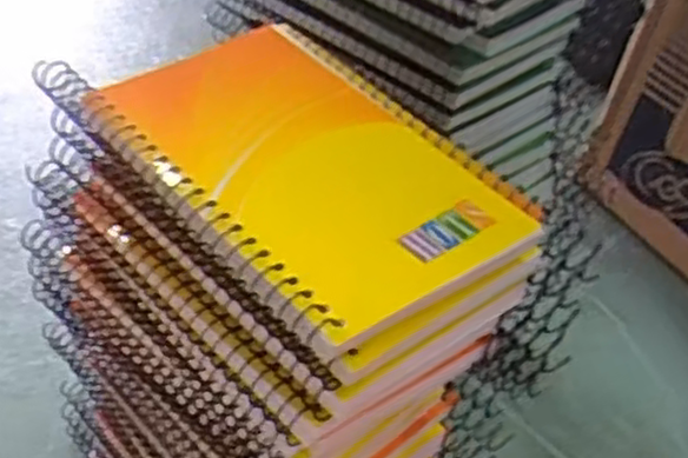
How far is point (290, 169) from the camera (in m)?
0.273
